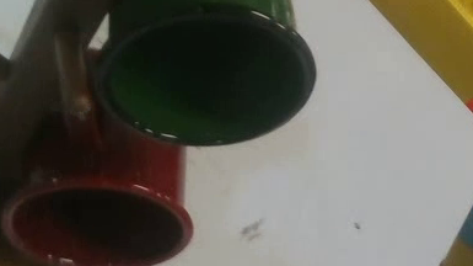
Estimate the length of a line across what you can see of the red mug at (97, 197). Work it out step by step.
Actual size: about 9.8 cm
Endpoints: (28, 157), (184, 247)
Size in pixels = sqrt((184 - 28)^2 + (247 - 157)^2) = 180 px
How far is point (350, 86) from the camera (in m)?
0.689
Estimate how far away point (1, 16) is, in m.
0.515
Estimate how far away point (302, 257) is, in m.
0.586
